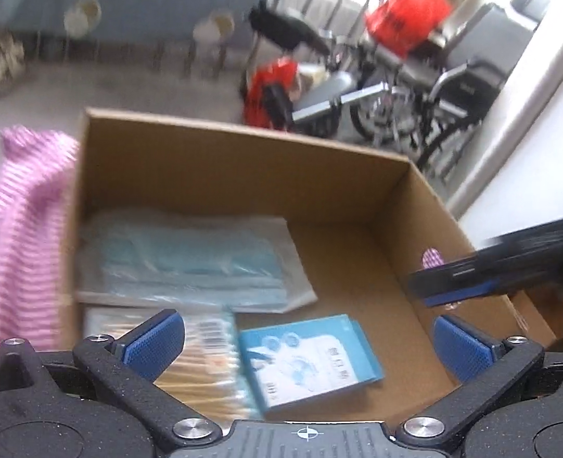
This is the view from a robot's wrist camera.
- range to the surface at <59, 95>: 119.0 centimetres
- range to the surface at <521, 310>: 97.7 centimetres
- range to the surface at <534, 10>: 117.4 centimetres
- range to the surface at <511, 172>: 95.9 centimetres
